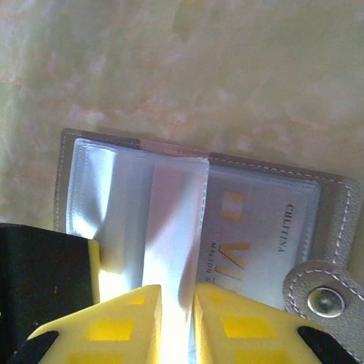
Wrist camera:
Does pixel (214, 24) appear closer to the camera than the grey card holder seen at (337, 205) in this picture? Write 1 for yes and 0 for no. 0
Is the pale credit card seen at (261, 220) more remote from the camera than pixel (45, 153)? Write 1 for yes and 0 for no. 0
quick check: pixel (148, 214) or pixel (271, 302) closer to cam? pixel (271, 302)
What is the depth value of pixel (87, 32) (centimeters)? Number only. 18.1
